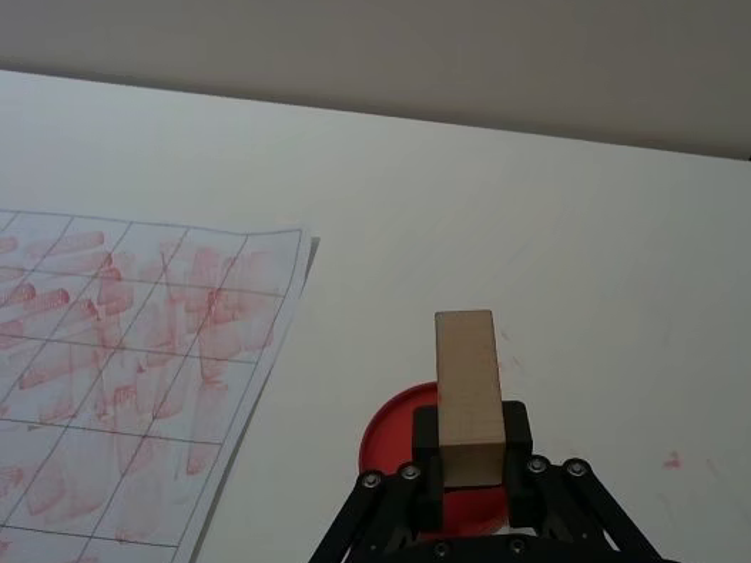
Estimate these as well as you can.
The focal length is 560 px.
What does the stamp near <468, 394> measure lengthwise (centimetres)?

5.2

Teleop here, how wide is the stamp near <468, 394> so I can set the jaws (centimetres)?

1.8

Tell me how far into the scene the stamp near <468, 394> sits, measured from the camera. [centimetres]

16.4

